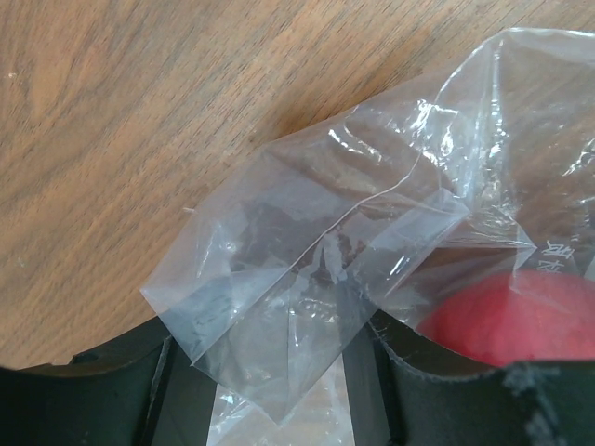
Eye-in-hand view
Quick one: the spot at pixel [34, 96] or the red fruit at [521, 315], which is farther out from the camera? The spot at pixel [34, 96].
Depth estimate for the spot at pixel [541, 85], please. Approx. 108 millimetres.
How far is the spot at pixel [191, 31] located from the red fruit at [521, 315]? Approx. 138 millimetres.
